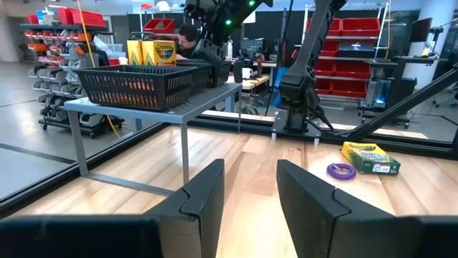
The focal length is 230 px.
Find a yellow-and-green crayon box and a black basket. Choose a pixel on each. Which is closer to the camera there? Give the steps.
Yellow-and-green crayon box: pixel (371, 160), depth ≈ 44.0 cm
Black basket: pixel (152, 88), depth ≈ 30.7 cm
Compare the depths: 30.7 < 44.0
Closer: black basket
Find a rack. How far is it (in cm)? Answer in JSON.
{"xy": [340, 96], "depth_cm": 369.9}
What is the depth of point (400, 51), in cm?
335.7
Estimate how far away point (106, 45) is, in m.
2.395
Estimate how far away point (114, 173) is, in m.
0.430
